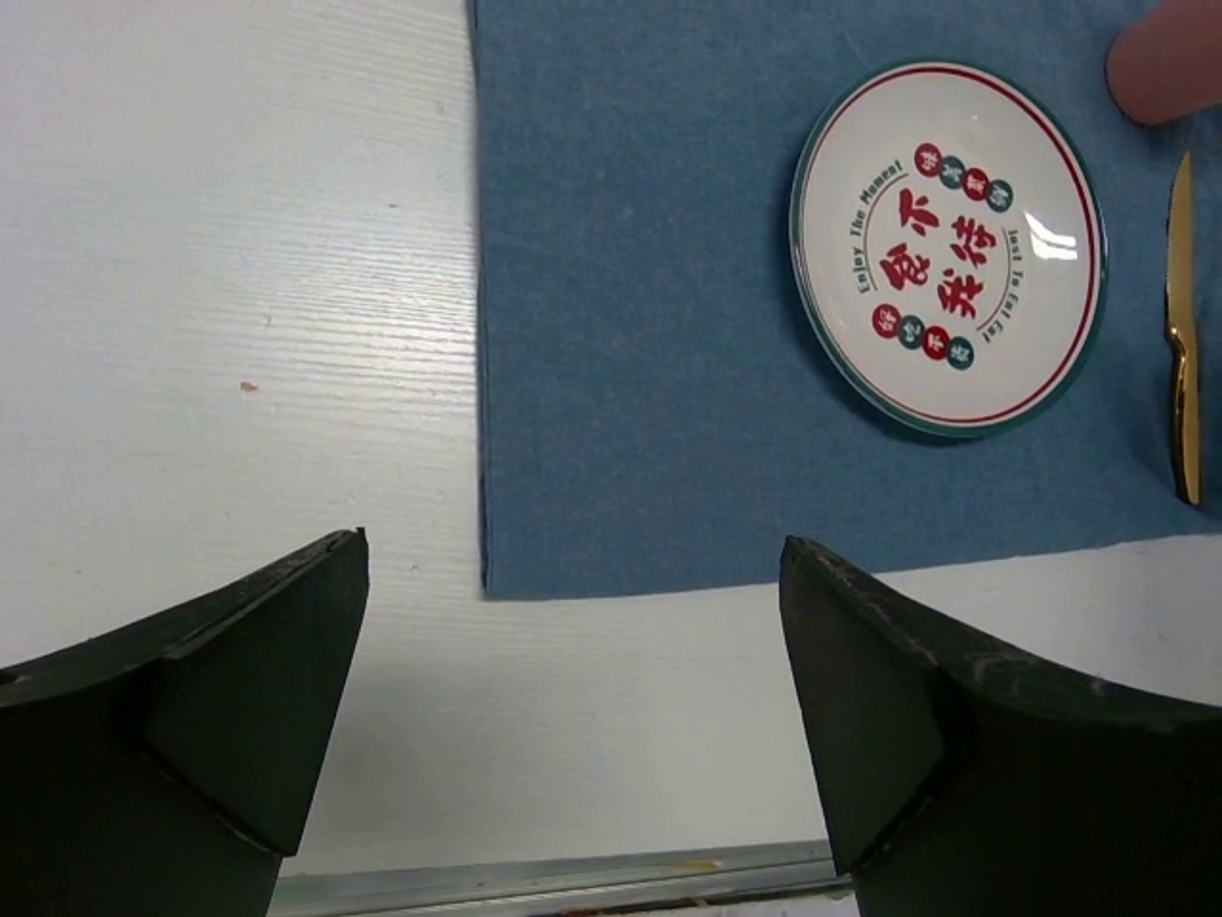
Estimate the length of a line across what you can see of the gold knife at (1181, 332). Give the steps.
Physical size ~ 20.2 cm
Endpoints: (1176, 173), (1187, 501)
Size in the image = sqrt((1187 - 1176)**2 + (501 - 173)**2) = 328 px
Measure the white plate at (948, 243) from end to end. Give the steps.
Physical size ~ 19.7 cm
Endpoints: (889, 68), (1008, 426)
Size in the image = sqrt((1008 - 889)**2 + (426 - 68)**2) = 377 px
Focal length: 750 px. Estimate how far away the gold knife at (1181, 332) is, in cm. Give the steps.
Distance = focal length * physical size / size in the image = 750 * 20.2 / 328 = 46.2 cm
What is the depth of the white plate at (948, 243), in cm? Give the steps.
Distance = focal length * physical size / size in the image = 750 * 19.7 / 377 = 39.2 cm
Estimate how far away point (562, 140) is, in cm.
35.1
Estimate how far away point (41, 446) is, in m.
0.294
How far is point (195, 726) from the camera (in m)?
0.088
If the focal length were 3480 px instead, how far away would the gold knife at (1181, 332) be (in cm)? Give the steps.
Distance = focal length * physical size / size in the image = 3480 * 20.2 / 328 = 214.3 cm
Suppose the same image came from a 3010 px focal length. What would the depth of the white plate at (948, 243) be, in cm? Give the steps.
Distance = focal length * physical size / size in the image = 3010 * 19.7 / 377 = 157.3 cm
